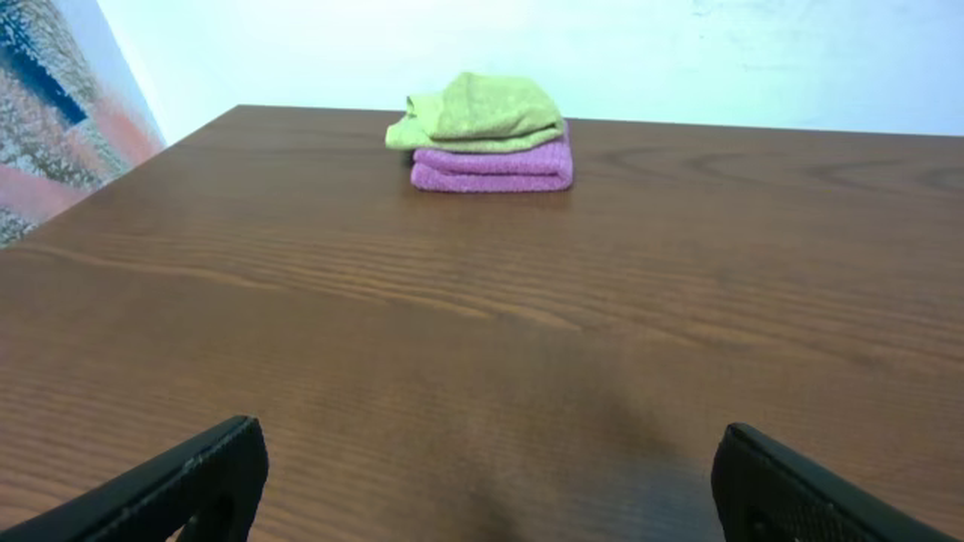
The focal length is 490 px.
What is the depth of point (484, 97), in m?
0.497
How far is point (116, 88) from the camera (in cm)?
71.8
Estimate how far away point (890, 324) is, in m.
0.307
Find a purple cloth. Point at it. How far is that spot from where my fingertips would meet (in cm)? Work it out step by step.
Where the fingertips would meet: pixel (480, 444), depth ≈ 9.5 cm
Purple cloth: pixel (533, 170), depth ≈ 44.2 cm
Ahead = object depth - fingertip depth = 44.2 - 9.5 = 34.7 cm
Right of the fingertips ≈ 4.5 cm
Down from the fingertips ≈ -12.5 cm
Straight-line distance = sqrt(ahead^2 + right^2 + down^2) = sqrt(34.7^2 + 4.5^2 + (-12.5)^2) = 37.2 cm
